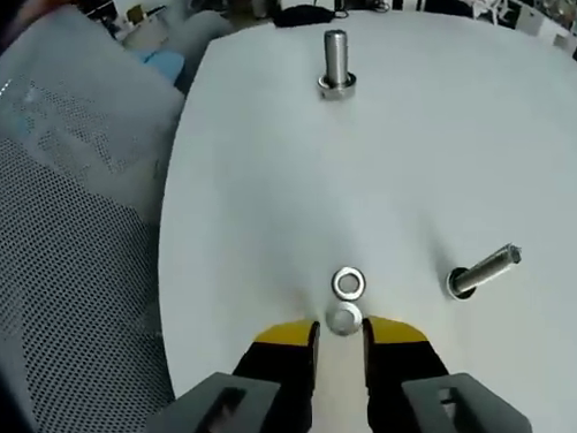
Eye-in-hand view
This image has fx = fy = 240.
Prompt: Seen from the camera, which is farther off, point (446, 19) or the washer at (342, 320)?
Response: point (446, 19)

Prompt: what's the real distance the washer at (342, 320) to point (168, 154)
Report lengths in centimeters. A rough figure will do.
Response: about 24 centimeters

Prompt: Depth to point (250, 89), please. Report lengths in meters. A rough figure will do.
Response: about 0.24 meters

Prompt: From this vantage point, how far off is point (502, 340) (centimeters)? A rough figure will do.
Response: about 9 centimeters

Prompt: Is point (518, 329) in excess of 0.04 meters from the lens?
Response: yes

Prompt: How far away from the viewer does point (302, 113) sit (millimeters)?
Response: about 203 millimeters

